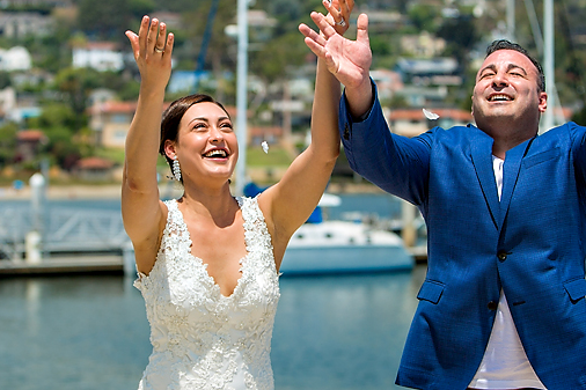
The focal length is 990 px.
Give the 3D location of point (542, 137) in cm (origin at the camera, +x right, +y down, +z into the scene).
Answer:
(73, -17, 289)

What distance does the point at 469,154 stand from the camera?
2.86 metres

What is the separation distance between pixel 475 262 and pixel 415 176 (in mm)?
307

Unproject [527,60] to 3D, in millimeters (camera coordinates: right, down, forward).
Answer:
(698, -400, 2917)

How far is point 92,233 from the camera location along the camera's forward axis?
31.0m

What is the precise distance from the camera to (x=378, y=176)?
9.06 feet

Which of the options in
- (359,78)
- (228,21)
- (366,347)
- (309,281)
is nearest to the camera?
(359,78)

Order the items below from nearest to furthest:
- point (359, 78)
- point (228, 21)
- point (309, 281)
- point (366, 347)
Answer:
1. point (359, 78)
2. point (366, 347)
3. point (309, 281)
4. point (228, 21)

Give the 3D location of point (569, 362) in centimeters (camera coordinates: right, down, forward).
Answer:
(75, 46, 272)

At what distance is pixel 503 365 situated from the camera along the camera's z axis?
109 inches

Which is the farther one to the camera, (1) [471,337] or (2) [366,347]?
(2) [366,347]

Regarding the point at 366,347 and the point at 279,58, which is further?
the point at 279,58

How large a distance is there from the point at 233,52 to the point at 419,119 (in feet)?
41.4

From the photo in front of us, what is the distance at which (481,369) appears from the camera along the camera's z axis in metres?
2.78

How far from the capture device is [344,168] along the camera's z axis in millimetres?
55752

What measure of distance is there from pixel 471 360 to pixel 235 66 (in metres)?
68.4

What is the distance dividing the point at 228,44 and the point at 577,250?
62.6m

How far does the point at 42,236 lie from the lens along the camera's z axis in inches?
1089

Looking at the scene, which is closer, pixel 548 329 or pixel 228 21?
pixel 548 329

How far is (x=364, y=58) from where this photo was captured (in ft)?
8.78

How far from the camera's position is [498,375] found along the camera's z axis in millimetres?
2768

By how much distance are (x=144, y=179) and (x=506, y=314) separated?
3.60ft

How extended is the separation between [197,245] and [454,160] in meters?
0.83
